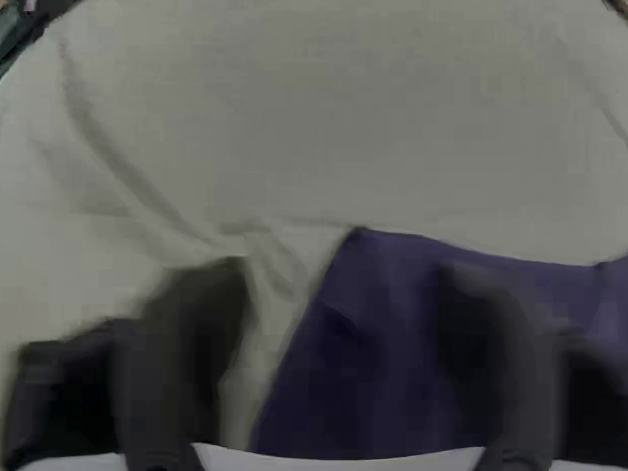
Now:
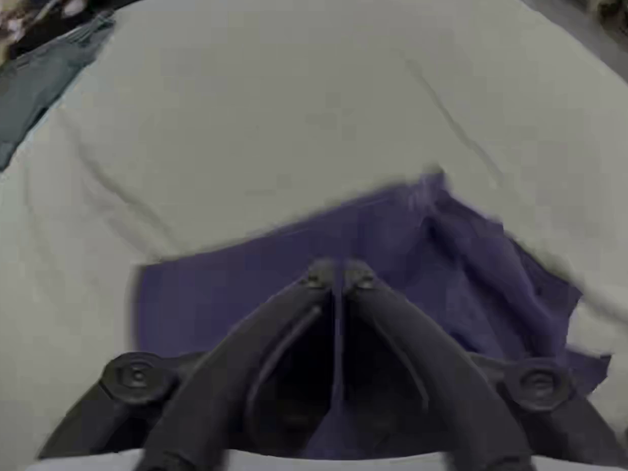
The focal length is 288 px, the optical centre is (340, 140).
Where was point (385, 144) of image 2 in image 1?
[568, 148]
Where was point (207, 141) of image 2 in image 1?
[302, 101]
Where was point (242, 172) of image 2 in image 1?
[381, 169]
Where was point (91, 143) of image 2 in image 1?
[91, 83]
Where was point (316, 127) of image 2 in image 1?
[480, 107]
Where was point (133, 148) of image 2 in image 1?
[159, 96]
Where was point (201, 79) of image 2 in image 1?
[276, 10]
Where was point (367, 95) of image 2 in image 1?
[526, 75]
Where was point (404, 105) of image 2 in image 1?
[568, 99]
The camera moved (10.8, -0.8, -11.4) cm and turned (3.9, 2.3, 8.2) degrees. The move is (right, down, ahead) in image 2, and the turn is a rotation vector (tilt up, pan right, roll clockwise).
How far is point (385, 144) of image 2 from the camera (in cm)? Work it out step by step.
Match in image 1: (568, 148)
Lens distortion: too large to triangulate
Depth by eye ≈ 27.9 cm
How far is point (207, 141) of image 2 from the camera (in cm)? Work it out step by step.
Match in image 1: (302, 101)
Lens distortion: too large to triangulate
Depth by eye ≈ 28.3 cm
